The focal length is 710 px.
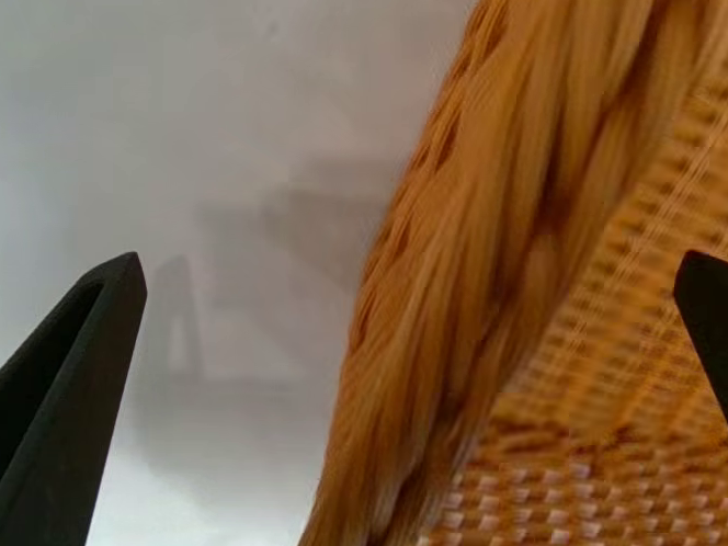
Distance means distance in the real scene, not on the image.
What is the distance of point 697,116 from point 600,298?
0.053 m

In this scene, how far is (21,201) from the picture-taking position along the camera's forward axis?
14.3 centimetres

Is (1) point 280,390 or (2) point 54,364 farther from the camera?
(1) point 280,390

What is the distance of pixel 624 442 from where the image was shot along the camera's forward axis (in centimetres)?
22.6

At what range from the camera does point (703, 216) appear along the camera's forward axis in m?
0.185

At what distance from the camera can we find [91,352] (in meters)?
0.097

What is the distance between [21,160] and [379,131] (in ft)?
0.237

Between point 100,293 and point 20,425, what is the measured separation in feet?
0.082

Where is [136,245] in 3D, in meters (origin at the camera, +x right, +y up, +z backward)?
(-0.049, 0.006, -0.155)

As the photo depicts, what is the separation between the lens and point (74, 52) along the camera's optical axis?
0.428ft

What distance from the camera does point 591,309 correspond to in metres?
0.197

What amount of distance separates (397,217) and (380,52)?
38 mm

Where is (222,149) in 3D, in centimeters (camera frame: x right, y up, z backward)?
(-2.9, 2.5, -14.7)

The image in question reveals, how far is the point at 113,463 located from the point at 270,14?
0.407 feet

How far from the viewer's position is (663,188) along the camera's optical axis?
18.1 cm

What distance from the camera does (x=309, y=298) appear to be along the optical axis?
0.571 ft

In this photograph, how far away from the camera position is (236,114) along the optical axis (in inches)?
5.68

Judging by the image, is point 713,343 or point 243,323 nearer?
point 713,343

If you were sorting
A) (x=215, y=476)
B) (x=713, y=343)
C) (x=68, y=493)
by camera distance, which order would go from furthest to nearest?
(x=215, y=476), (x=713, y=343), (x=68, y=493)

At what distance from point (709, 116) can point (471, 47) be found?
0.067m

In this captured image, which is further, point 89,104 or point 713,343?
point 89,104

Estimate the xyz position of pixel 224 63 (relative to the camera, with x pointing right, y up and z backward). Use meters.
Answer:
(-0.027, 0.040, -0.138)

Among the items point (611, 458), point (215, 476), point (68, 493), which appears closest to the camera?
point (68, 493)
